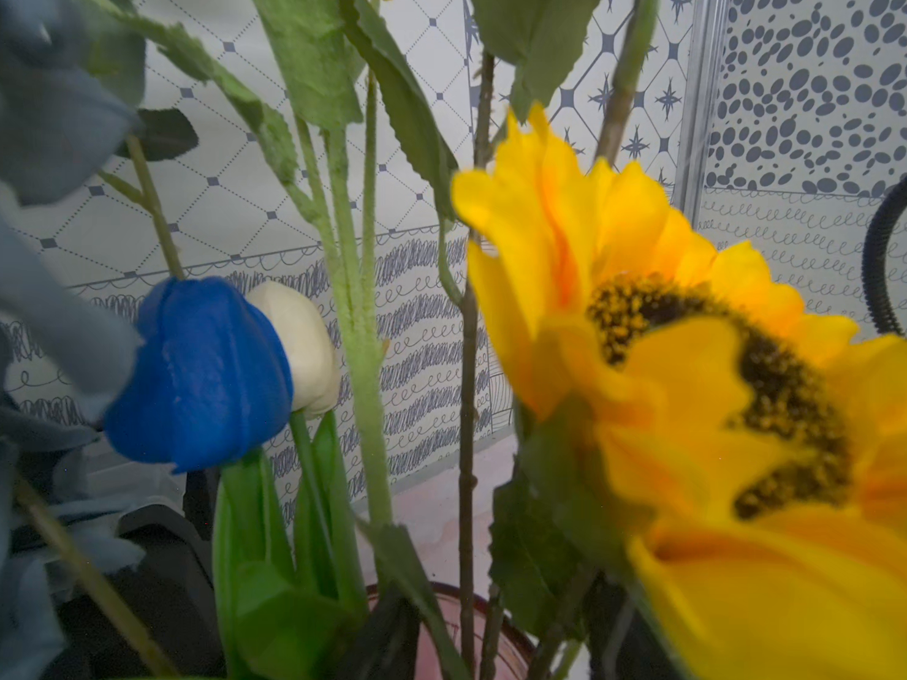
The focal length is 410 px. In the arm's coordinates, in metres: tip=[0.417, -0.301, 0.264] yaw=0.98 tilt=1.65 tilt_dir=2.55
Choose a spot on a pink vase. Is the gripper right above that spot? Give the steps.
Pink vase: at (429, 677)
Spot straight below the gripper: (505, 581)
Offset right in the picture ≈ -0.023 m
Offset up in the picture ≈ 0.002 m
Picture right, in the arm's axes = (cos(yaw), sin(yaw)) = (cos(0.98), sin(0.98)) = (0.557, 0.830)
Picture up, in the arm's axes = (-sin(yaw), cos(yaw)) = (-0.830, 0.557)
Move = offset right · picture right + offset up · picture up = -0.023 · (0.557, 0.830) + 0.002 · (-0.830, 0.557) = (-0.014, -0.018) m
Goal = tip + move = (0.417, -0.301) + (-0.014, -0.018) = (0.403, -0.319) m
Length of the move = √((-0.014)² + (-0.018)²) = 0.023 m
Lined up (within 0.02 m)? 0.023 ≥ 0.02, so no
